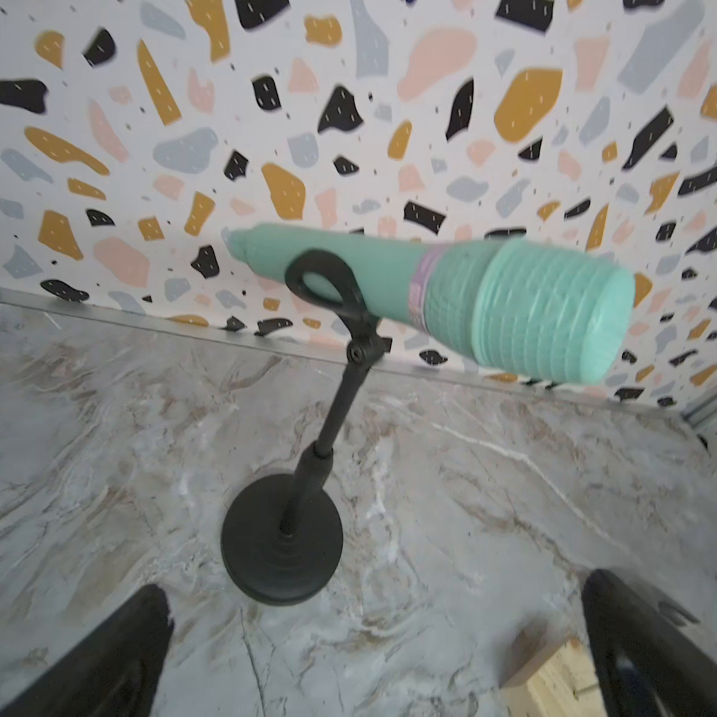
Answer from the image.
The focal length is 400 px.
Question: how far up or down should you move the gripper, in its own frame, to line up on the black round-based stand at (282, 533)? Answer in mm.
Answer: down: 199

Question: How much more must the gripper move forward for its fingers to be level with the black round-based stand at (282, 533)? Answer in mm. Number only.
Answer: 203

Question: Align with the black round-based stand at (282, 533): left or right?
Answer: left

